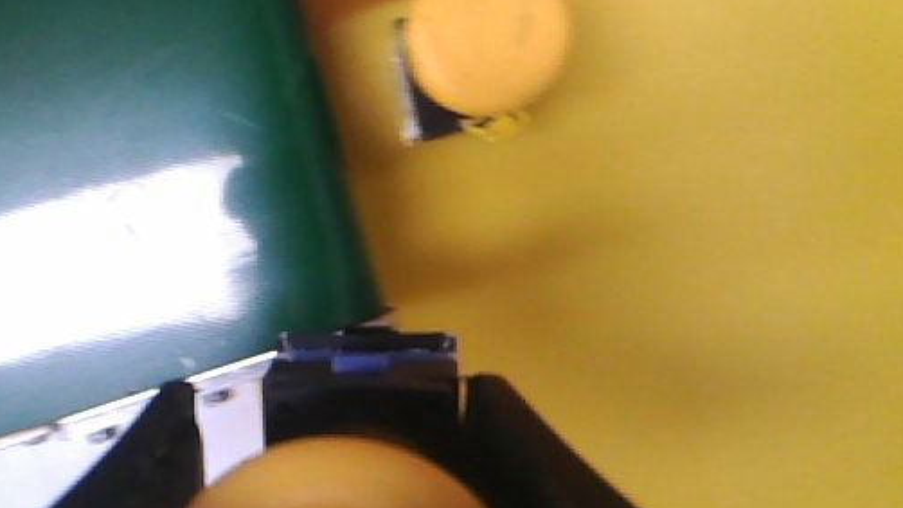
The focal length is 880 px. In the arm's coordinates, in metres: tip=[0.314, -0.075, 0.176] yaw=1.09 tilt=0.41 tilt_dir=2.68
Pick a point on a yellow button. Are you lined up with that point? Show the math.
Yellow button: pixel (490, 24)
Spot straight below the gripper: (353, 449)
Error right in the image ≈ 0.032 m
Error up in the image ≈ 0.077 m
Image right, in the arm's axes = (cos(yaw), sin(yaw)) = (cos(1.09), sin(1.09)) = (0.462, 0.887)
Image up, in the arm's axes = (-sin(yaw), cos(yaw)) = (-0.887, 0.462)
Move = error right · image right + error up · image up = 0.032 · (0.462, 0.887) + 0.077 · (-0.887, 0.462) = (-0.054, 0.064) m
Target = tip + move = (0.314, -0.075) + (-0.054, 0.064) = (0.260, -0.011) m
Length of the move = √((-0.054)² + 0.064²) = 0.084 m
Lined up (within 0.02 m)? 0.084 ≥ 0.02, so no
